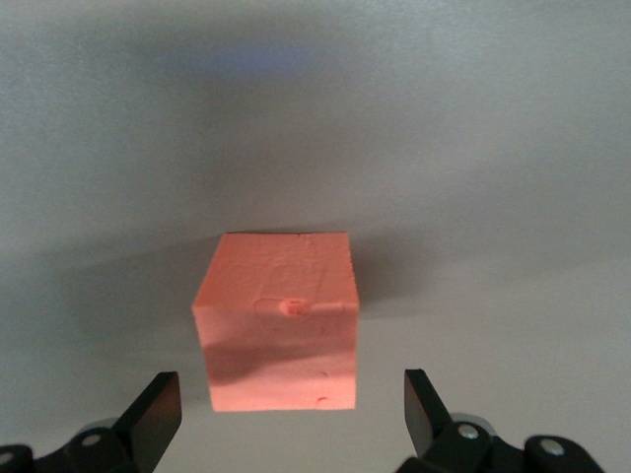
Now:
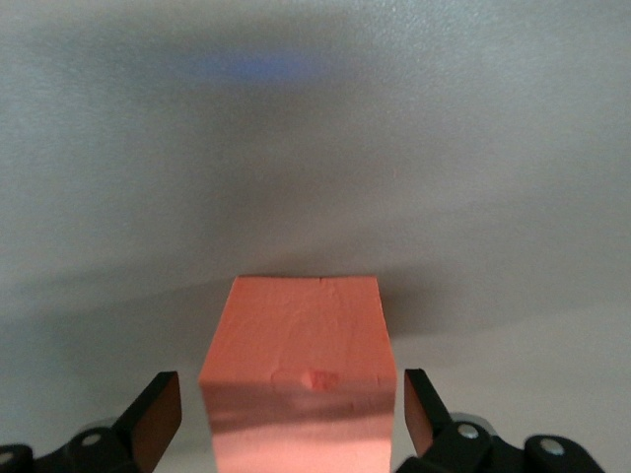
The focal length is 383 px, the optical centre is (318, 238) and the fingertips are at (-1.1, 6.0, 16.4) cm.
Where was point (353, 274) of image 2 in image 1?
[327, 231]
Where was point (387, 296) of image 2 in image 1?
[365, 258]
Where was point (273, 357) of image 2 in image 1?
[255, 291]
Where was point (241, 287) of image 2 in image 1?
[228, 240]
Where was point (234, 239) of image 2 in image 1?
[223, 202]
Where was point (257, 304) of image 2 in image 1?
[242, 254]
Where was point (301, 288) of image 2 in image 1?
[281, 241]
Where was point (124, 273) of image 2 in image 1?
[124, 232]
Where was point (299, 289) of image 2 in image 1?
[279, 242]
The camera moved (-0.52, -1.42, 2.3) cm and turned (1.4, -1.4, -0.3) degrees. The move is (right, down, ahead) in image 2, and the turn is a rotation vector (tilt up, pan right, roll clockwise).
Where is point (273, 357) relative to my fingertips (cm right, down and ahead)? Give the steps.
In image 1: (255, 291)
Lens distortion: small
Without the rotation = (255, 291) rotated by (-1.4, 1.4, 0.3) degrees = (264, 300)
Parallax in y = 300 - 357 = -57 px
Pixels from centre = 300 - 238 = 62 px
Depth = (focal length * move down - pixels from centre * move ahead) / parallax = (383 * (-1.42) - 62 * 2.3) / (-57) = (-543.86 - 142.6) / (-57) = -686.46 / (-57) = 12.0 cm
Right of the camera = (x - centre x) * depth / focal length = (273 - 318) * 12.0 / 383 = -1.4 cm
Down from the camera = (y - centre y) * depth / focal length = (357 - 238) * 12.0 / 383 = 3.7 cm
From the fingertips = (right, down, depth) - fingertips = (-1.4, 3.7, 12.0) - (-1.1, 6.0, 16.4) = (-0.3, -2.3, -4.4) cm
If I closed now, would that point be between the fingertips? no
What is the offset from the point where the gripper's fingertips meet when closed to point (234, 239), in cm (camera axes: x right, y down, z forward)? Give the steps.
In image 1: (223, 202)
Lens distortion: small
Without the rotation = (223, 202) rotated by (-1.4, 1.4, 0.3) degrees = (233, 211)
Parallax in y = 211 - 239 = -28 px
Pixels from centre = 211 - 238 = -27 px
Depth = (focal length * move down - pixels from centre * move ahead) / parallax = (383 * (-1.42) - (-27) * 2.3) / (-28) = (-543.86 - (-62.1)) / (-28) = -481.76 / (-28) = 17.2 cm
Right of the camera = (x - centre x) * depth / focal length = (234 - 318) * 17.2 / 383 = -3.8 cm
Down from the camera = (y - centre y) * depth / focal length = (239 - 238) * 17.2 / 383 = 0.0 cm
From the fingertips = (right, down, depth) - fingertips = (-3.8, 0.0, 17.2) - (-1.1, 6.0, 16.4) = (-2.7, -6.0, 0.8) cm
If I closed now, would that point be between the fingertips? no
